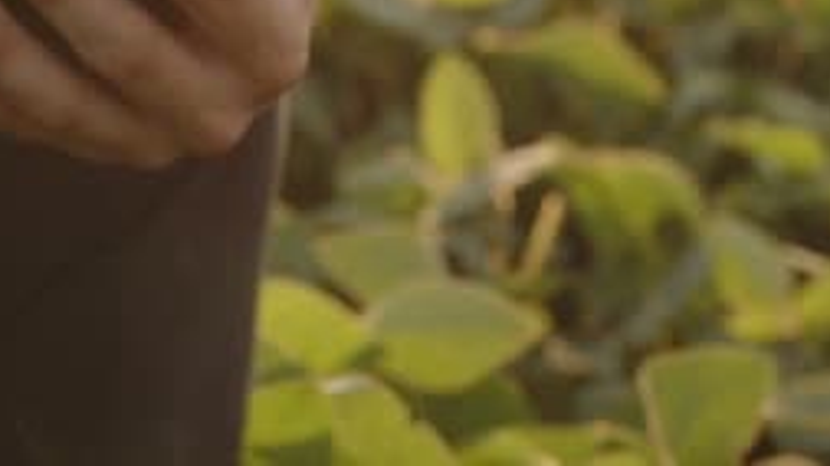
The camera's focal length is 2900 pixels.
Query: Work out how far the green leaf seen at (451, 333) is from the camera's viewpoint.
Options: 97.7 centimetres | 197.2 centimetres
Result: 97.7 centimetres
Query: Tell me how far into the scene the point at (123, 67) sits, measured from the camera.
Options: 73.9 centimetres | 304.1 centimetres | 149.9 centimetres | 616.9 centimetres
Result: 73.9 centimetres
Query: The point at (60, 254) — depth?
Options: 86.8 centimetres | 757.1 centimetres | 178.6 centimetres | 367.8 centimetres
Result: 86.8 centimetres
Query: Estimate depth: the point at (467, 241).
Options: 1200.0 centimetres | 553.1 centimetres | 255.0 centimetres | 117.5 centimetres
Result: 117.5 centimetres
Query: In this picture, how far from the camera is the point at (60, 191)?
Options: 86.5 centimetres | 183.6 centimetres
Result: 86.5 centimetres
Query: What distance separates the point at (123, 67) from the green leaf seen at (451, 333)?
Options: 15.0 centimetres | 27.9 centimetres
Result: 27.9 centimetres
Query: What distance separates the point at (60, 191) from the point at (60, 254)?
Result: 1.9 centimetres
